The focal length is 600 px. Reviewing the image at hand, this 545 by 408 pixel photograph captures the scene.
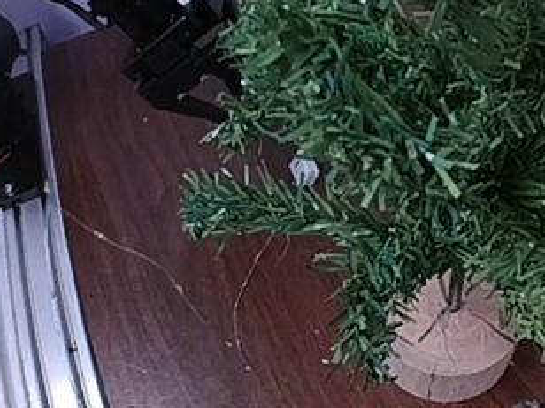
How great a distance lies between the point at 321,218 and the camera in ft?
0.861

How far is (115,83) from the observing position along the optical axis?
633 mm

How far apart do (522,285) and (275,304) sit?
0.850 ft

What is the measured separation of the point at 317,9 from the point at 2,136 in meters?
0.473

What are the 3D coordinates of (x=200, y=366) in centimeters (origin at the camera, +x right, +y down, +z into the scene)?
(-5.2, 11.6, 41.6)

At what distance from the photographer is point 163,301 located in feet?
1.493

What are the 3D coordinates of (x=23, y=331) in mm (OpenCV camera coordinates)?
(-200, 106, 452)

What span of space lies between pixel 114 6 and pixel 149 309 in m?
0.225

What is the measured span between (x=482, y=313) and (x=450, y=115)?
21.5 centimetres

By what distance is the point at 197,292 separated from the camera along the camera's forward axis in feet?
1.497

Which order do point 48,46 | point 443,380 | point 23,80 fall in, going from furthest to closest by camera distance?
point 48,46 > point 23,80 > point 443,380

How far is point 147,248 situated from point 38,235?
4.29 inches

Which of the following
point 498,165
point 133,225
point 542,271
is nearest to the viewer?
point 542,271

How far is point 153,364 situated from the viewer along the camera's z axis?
424 millimetres

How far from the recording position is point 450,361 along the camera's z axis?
0.338m

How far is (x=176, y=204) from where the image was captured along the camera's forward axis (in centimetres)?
51.3

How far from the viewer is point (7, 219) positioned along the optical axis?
1.736ft

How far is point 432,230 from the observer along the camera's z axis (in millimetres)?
240

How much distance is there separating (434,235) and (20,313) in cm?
36.2

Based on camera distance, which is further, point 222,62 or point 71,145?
point 71,145

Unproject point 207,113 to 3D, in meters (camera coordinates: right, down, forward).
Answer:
(-0.046, -0.063, 0.419)

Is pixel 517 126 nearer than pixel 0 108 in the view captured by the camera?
Yes

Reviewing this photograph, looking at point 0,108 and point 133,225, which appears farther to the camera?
point 0,108
